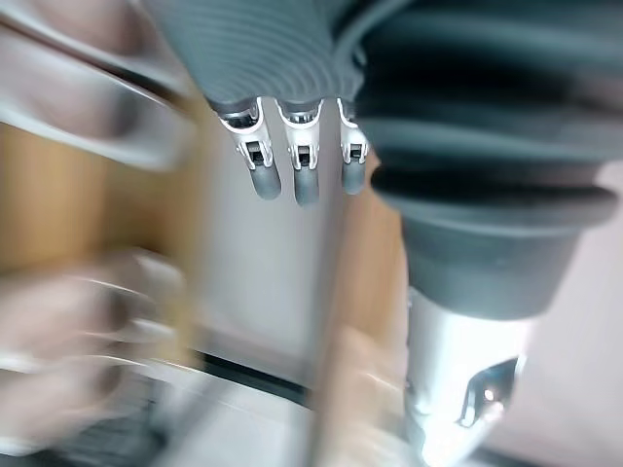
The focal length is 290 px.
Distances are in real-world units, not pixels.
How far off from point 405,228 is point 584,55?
1.48 inches

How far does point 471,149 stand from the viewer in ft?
0.155

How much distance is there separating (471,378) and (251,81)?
0.274 ft

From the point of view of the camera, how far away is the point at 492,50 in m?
0.040

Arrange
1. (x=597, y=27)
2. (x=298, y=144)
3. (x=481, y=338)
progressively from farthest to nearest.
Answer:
(x=298, y=144), (x=481, y=338), (x=597, y=27)

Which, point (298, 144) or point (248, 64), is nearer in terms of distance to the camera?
point (248, 64)

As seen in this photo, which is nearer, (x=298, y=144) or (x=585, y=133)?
(x=585, y=133)

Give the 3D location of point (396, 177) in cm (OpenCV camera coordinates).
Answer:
(1.6, -1.3, 6.1)

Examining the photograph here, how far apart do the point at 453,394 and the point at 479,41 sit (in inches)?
2.59

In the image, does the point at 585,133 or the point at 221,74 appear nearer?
the point at 585,133

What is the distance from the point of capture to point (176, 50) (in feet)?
0.202

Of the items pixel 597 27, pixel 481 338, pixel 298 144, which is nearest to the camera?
pixel 597 27

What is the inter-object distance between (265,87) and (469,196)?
0.055 meters

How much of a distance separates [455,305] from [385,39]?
5.0 cm

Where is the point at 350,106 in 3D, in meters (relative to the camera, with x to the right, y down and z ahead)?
(0.007, -0.030, 0.066)

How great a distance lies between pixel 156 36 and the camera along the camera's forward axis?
0.352m

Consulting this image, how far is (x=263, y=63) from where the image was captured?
0.209ft

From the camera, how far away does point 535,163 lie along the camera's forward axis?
1.77 inches

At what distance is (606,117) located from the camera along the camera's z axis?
0.045m

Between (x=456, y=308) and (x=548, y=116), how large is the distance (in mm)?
37

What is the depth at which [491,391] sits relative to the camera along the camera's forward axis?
0.203 feet

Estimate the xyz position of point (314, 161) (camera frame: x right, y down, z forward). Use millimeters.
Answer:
(-3, -46, 168)

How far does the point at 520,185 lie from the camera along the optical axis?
4.5 cm
